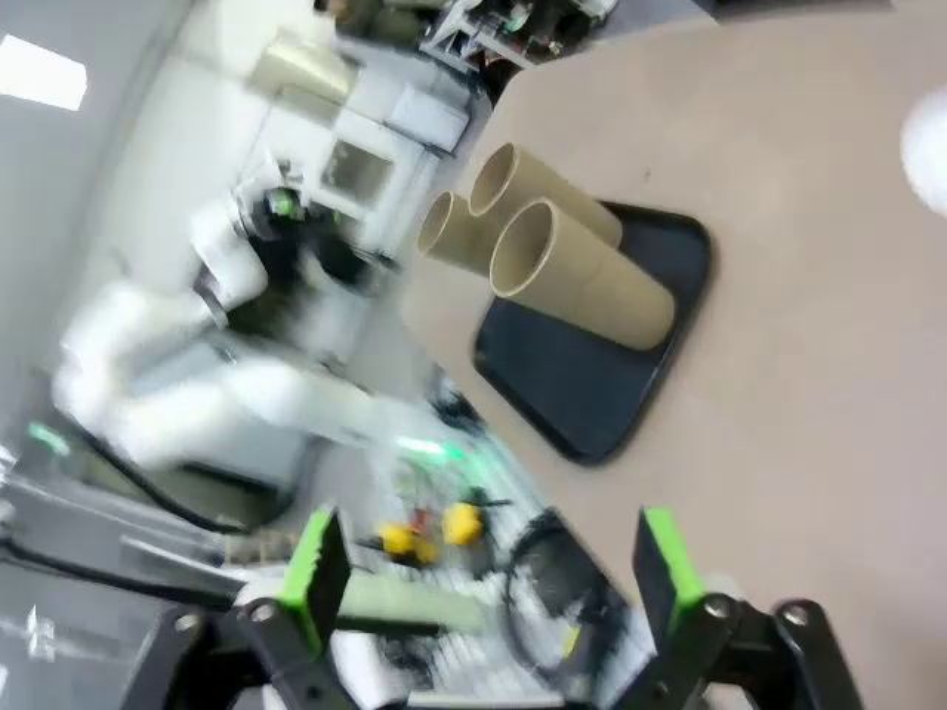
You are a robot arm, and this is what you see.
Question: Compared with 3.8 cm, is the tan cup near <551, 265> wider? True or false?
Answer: true

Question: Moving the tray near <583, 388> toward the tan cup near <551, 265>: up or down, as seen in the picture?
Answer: up

